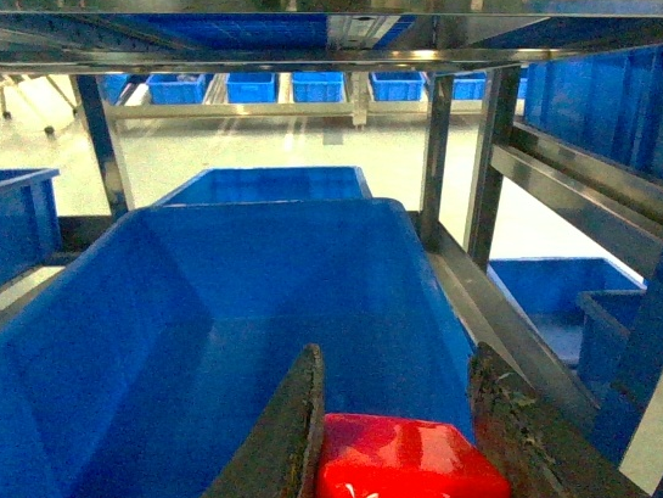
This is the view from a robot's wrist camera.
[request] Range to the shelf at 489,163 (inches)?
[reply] I'd say 37.9 in.
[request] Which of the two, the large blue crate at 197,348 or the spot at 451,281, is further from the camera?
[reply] The farther one is the spot at 451,281.
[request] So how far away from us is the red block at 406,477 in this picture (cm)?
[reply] 7.4 cm, roughly.
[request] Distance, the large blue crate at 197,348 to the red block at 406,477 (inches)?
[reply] It's about 22.7 in.
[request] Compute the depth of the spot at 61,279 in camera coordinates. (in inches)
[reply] It's roughly 17.5 in from the lens.
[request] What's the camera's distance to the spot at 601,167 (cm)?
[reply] I'd estimate 63.1 cm.
